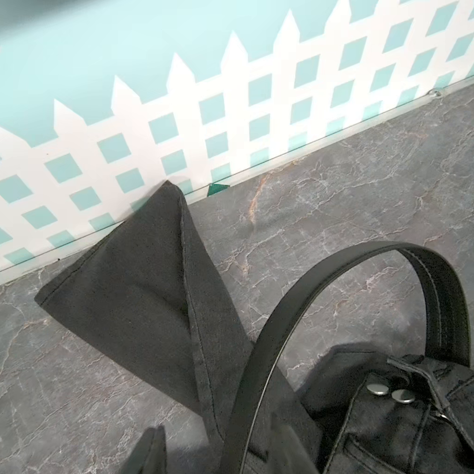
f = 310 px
1. How far must I translate sideways so my jaws align with the metal button seen at (403, 396)? Roughly is fine. Don't use digits.
One hundred fifty-five millimetres right.
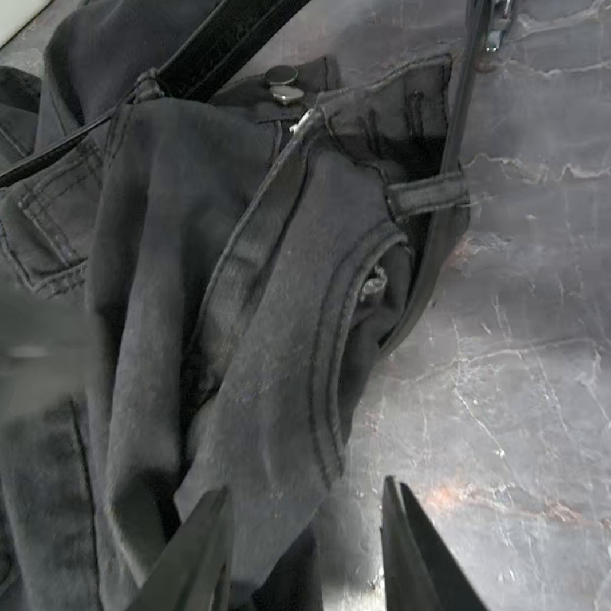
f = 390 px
2. How far must I translate sideways so my jaws align with the metal button seen at (283, 74)? Roughly is fine. Don't use digits.
Twelve millimetres left.
